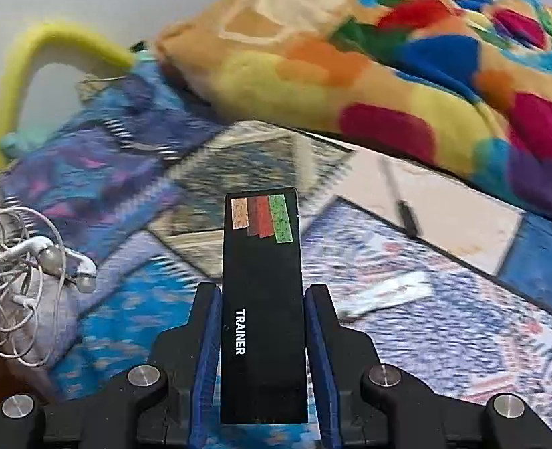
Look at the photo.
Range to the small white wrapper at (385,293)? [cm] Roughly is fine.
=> 36 cm
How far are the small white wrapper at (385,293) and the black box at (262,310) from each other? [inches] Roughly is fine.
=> 11 in
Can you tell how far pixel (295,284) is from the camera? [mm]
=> 122 mm
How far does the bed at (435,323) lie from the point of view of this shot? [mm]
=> 341 mm
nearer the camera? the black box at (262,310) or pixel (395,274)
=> the black box at (262,310)
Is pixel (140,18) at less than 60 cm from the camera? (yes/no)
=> no
